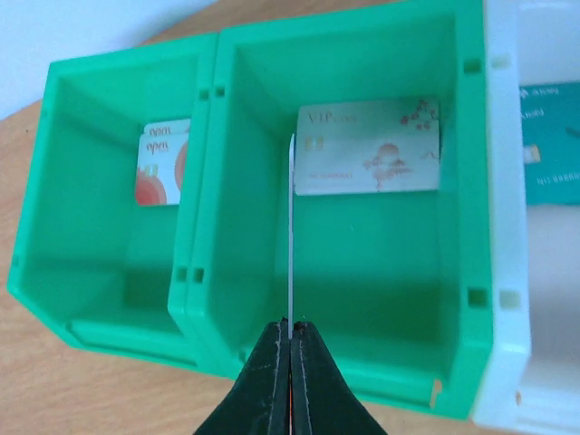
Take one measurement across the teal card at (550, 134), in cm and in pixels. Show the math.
True span ≈ 6.4 cm
Endpoints: (549, 84), (552, 203)
Span in the image = √((552 - 549)² + (203 - 84)²) = 119 px
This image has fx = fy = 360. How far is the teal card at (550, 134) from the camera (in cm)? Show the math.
Depth = focal length · true span / span in the image = 360 · 6.4 / 119 = 19.4 cm
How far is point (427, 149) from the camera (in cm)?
20.5
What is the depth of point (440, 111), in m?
0.203
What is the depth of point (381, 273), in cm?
20.8
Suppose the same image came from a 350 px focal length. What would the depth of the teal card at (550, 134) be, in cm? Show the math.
Depth = focal length · true span / span in the image = 350 · 6.4 / 119 = 18.8 cm
